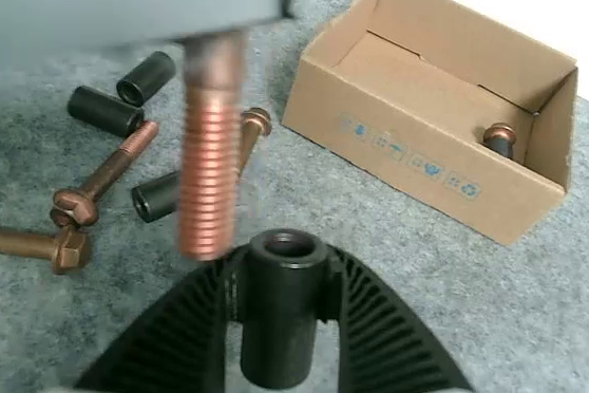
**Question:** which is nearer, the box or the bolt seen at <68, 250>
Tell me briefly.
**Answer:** I'd say the bolt.

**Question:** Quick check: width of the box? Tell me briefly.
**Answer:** I'd put it at 15.7cm.

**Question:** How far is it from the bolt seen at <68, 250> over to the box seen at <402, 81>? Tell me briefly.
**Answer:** Somewhere around 25.3cm.

